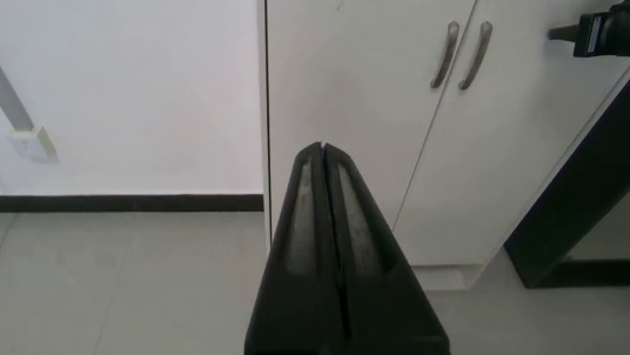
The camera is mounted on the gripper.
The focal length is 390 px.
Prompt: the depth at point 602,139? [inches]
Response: 31

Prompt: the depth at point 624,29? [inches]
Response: 16

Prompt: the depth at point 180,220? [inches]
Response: 42

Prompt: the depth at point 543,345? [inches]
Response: 37

